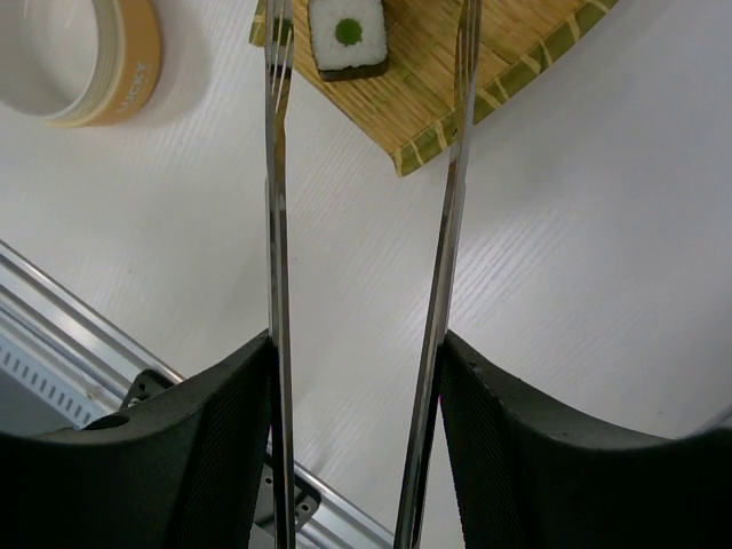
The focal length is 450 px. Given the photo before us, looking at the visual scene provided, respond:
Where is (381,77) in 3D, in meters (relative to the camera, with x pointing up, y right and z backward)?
(0.117, 0.009, -0.259)

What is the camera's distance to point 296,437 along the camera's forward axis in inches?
15.29

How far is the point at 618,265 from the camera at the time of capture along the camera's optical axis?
0.930ft

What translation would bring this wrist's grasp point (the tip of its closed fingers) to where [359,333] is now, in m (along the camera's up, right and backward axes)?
(-0.022, -0.001, -0.193)

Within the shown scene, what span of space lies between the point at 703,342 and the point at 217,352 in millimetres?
357

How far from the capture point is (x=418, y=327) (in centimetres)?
33.0

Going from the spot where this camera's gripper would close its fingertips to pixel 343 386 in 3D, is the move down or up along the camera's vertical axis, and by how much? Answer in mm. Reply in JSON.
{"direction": "down", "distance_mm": 66}

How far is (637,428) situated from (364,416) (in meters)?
0.200

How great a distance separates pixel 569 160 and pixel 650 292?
0.328 feet

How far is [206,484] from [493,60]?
24.5cm

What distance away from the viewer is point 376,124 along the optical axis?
26.4 centimetres

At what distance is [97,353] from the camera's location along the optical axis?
1.342ft

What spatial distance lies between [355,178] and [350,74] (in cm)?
7.2

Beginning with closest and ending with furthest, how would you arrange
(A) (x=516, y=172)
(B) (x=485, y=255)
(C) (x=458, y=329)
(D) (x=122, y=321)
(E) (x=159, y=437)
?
1. (E) (x=159, y=437)
2. (A) (x=516, y=172)
3. (B) (x=485, y=255)
4. (C) (x=458, y=329)
5. (D) (x=122, y=321)

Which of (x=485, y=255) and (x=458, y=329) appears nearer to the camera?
(x=485, y=255)

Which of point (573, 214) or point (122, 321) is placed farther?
point (122, 321)

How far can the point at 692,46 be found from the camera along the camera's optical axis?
240mm

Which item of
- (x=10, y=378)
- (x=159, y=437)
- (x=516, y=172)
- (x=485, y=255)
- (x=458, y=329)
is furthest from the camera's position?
(x=10, y=378)

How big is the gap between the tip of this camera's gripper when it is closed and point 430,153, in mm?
147

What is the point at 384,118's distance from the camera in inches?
10.30

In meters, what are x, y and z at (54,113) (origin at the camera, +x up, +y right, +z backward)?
(0.110, -0.209, -0.296)

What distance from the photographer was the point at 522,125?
0.891 ft

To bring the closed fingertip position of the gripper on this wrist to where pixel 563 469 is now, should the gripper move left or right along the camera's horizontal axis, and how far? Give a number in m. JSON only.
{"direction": "right", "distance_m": 0.028}

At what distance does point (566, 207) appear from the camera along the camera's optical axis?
280mm

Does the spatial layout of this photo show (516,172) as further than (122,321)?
No

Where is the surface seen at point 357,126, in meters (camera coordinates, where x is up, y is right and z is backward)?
(0.091, -0.005, -0.268)

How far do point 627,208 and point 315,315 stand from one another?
0.735 feet
